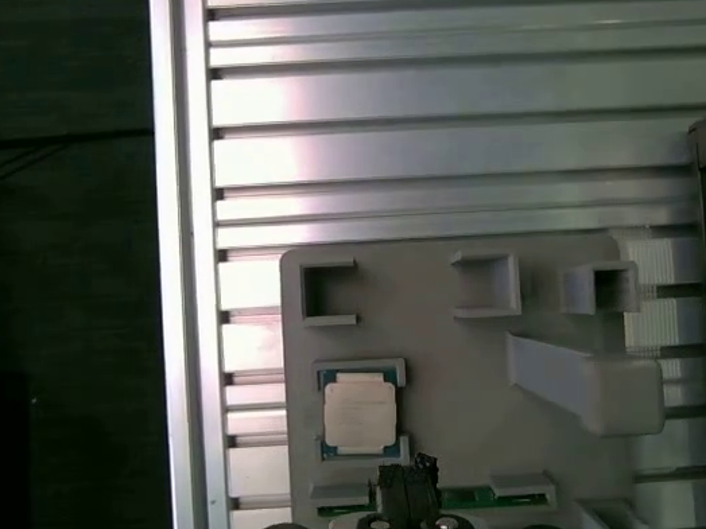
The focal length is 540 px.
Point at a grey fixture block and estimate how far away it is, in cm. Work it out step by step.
Pixel: (604, 286)
Edges: (562, 290), (637, 285)
Apparent size = √((637 − 562)² + (290 − 285)²) = 75 px
Actual size ≈ 4.3 cm
Depth = focal length × actual size / apparent size = 540 × 4.3 / 75 = 31.0 cm
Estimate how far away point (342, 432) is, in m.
0.321
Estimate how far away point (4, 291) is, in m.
1.179
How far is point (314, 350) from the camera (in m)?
0.337
